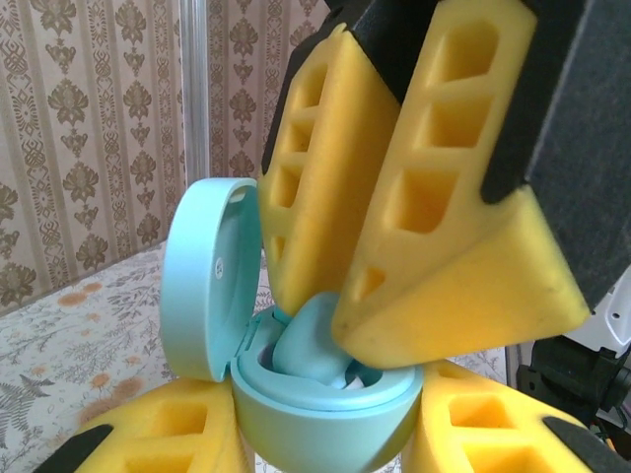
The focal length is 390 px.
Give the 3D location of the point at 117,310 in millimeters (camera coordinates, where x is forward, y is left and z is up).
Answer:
(604, 319, -117)

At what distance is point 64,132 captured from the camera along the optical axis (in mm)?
631

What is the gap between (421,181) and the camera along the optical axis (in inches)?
2.37

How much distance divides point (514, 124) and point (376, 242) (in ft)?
0.084

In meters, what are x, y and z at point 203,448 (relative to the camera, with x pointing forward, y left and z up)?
(0.061, 0.018, -0.034)

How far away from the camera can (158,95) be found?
790 mm

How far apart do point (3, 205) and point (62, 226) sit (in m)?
0.100

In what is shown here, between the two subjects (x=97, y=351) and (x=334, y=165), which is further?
(x=97, y=351)

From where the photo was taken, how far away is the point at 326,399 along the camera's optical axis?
0.219ft

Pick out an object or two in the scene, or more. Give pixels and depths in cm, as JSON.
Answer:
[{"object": "teal charging case", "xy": [325, 418], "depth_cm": 6.5}, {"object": "teal earbud", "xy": [310, 342], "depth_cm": 7.4}]

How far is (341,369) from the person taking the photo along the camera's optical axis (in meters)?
0.074

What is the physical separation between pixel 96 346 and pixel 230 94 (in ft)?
1.889

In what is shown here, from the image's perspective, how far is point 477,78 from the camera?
54 mm

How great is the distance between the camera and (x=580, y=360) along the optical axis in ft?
1.286

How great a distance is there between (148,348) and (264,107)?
0.535m

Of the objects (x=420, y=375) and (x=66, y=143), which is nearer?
(x=420, y=375)

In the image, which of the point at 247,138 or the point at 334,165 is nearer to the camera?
the point at 334,165

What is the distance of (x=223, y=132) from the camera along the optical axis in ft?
2.900
